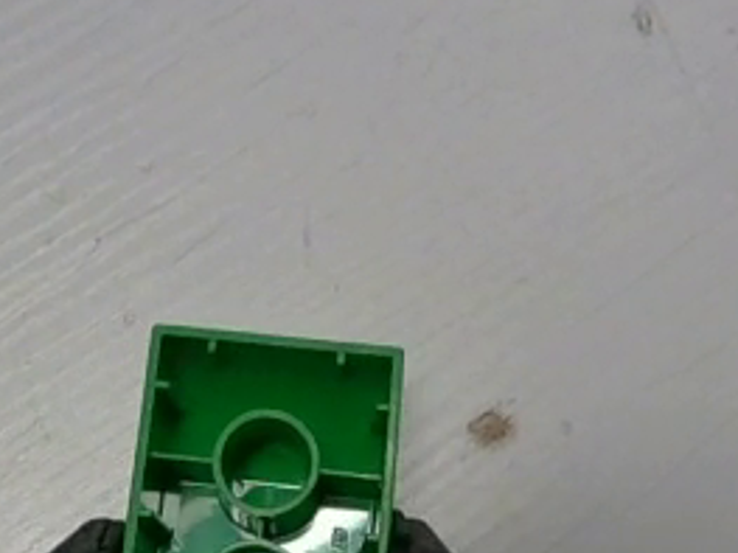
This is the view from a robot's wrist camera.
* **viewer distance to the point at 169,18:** 177 mm
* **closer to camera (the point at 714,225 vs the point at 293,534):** The point at 293,534
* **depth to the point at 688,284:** 168 mm
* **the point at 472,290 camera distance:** 165 mm
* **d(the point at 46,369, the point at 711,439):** 96 mm
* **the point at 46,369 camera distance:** 154 mm
